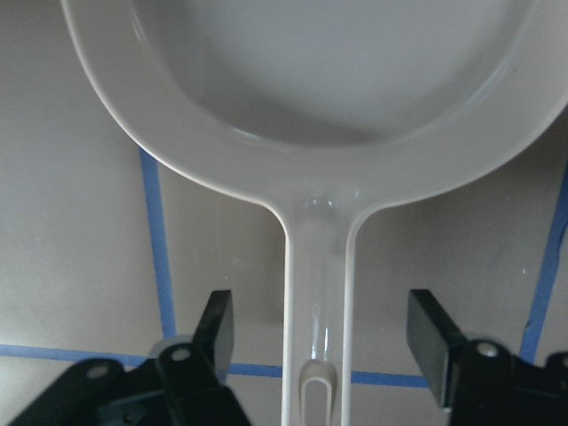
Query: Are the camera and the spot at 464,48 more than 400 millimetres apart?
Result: nope
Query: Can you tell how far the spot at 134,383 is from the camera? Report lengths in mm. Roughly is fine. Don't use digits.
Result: one hundred one millimetres
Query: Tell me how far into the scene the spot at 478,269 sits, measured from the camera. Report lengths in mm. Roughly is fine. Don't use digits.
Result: two hundred forty millimetres
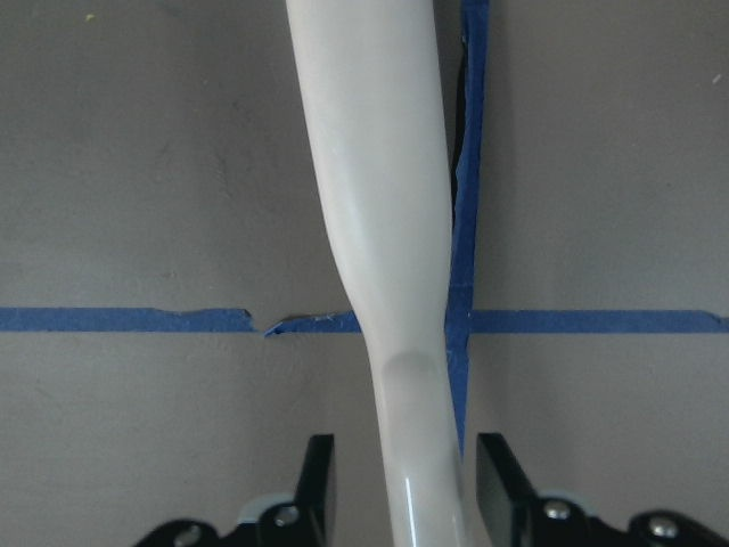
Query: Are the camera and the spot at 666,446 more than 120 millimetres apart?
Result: yep
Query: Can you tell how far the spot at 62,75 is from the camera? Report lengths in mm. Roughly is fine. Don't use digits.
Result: one hundred eighty-eight millimetres
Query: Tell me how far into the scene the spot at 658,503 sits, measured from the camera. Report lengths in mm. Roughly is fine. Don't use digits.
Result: two hundred thirty-seven millimetres
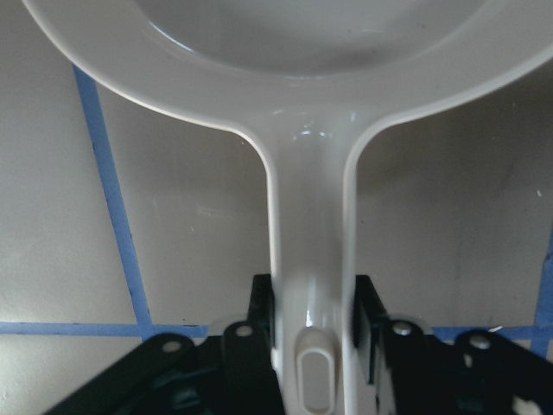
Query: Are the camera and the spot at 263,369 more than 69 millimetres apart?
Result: yep
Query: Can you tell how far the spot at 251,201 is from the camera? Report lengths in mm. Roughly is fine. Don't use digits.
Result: two hundred twenty millimetres
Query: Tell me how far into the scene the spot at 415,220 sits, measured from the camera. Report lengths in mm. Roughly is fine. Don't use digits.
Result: two hundred fifteen millimetres
